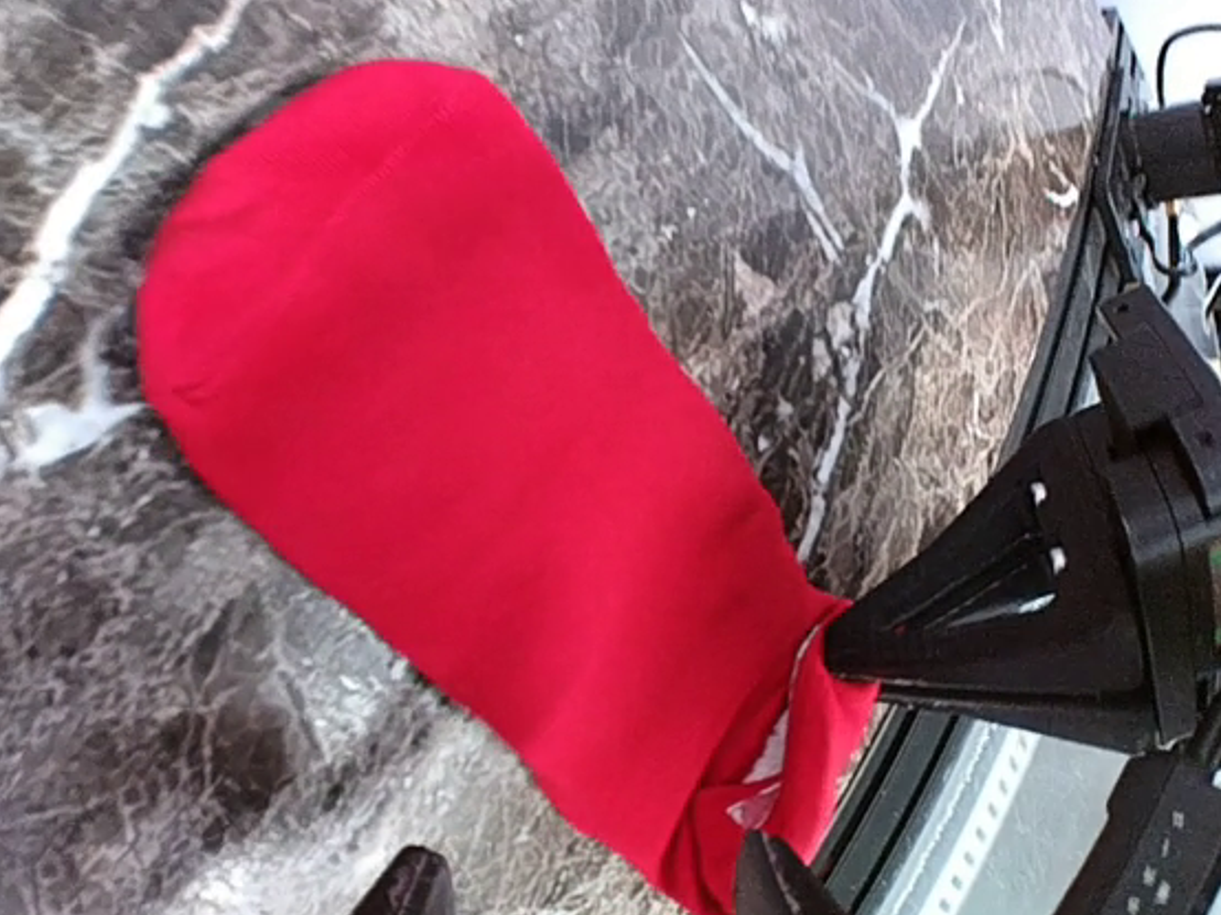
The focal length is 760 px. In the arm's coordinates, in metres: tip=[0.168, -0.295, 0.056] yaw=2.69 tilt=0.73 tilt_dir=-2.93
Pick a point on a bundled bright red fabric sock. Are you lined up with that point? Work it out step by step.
Bundled bright red fabric sock: pixel (402, 360)
Spot straight below the gripper: (442, 765)
Offset right in the picture ~ -0.008 m
Offset up in the picture ~ 0.071 m
Picture right, in the arm's axes = (cos(yaw), sin(yaw)) = (cos(2.69), sin(2.69)) = (-0.900, 0.436)
Picture up, in the arm's axes = (-sin(yaw), cos(yaw)) = (-0.436, -0.900)
Move = offset right * picture right + offset up * picture up = -0.008 * (-0.900, 0.436) + 0.071 * (-0.436, -0.900) = (-0.024, -0.067) m
Target = tip + move = (0.168, -0.295) + (-0.024, -0.067) = (0.144, -0.362) m
Distance to move = sqrt((-0.024)**2 + (-0.067)**2) = 0.071 m
Lined up (within 0.02 m)? 0.071 >= 0.02, so no
